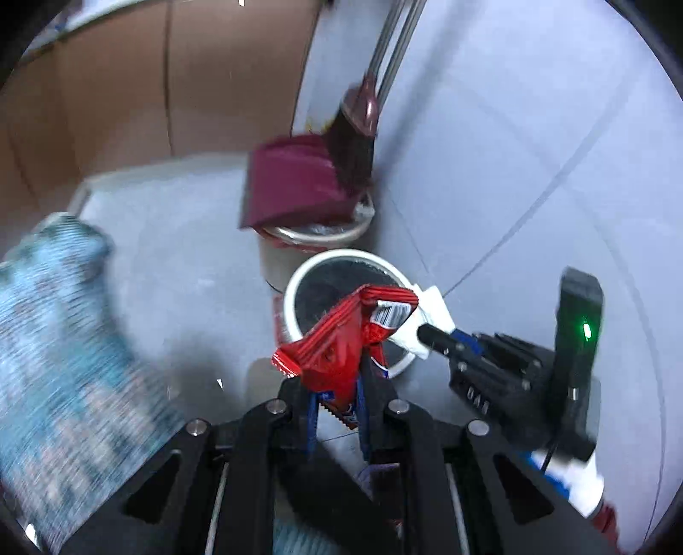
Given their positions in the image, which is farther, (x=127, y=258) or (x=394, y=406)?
(x=127, y=258)

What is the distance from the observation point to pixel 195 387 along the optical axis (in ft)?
1.72

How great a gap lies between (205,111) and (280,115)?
274 millimetres

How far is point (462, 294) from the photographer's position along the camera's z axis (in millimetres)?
396

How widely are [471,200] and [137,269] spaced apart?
86.2 cm

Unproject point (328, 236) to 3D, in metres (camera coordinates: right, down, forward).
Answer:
(-0.019, -0.095, 0.484)

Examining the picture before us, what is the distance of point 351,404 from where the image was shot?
0.341 feet

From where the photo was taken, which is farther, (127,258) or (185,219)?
(185,219)

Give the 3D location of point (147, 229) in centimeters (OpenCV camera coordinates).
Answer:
(-64.3, -19.8, 69.5)

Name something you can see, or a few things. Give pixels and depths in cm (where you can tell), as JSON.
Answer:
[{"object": "crumpled red snack wrapper", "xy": [342, 337]}, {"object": "maroon dustpan", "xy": [295, 184], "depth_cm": 49.4}, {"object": "broom", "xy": [354, 141], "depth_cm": 37.9}, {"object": "round white trash bin", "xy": [295, 295], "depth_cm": 42.4}]

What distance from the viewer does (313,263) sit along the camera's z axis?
45.8 cm

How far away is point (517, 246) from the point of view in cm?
28.4

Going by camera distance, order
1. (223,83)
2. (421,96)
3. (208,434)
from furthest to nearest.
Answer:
(223,83) → (421,96) → (208,434)

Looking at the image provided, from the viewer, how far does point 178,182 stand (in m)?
0.83

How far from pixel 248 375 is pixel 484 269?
1.677 ft

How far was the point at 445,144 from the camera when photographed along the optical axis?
373 millimetres

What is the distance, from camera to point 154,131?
0.63 metres

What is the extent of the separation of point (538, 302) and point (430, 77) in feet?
1.41
